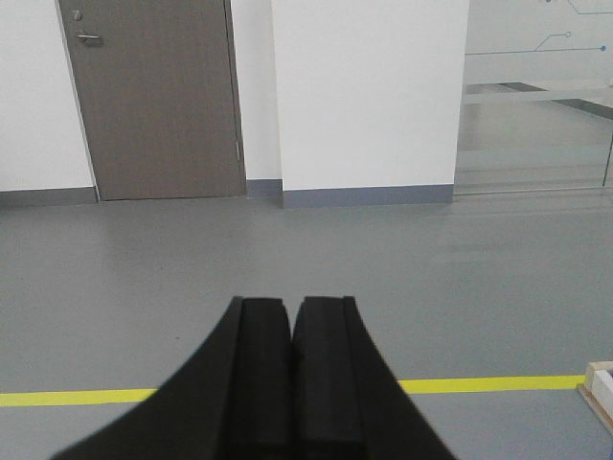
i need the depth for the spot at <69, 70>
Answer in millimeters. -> 2639 millimeters
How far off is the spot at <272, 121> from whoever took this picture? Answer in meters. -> 2.740 meters
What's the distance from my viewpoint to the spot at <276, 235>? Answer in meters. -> 2.346 meters
